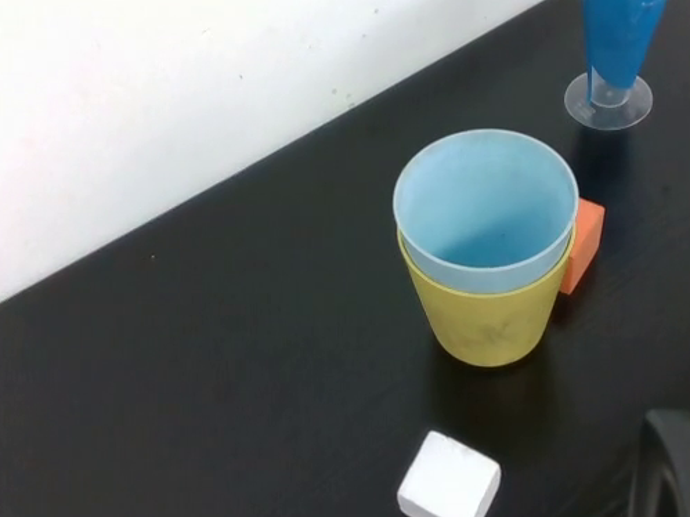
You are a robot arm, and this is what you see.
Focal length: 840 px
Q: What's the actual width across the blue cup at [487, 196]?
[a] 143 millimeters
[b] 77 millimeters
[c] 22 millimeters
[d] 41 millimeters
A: b
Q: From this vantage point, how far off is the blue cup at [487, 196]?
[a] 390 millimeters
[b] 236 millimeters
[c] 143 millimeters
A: a
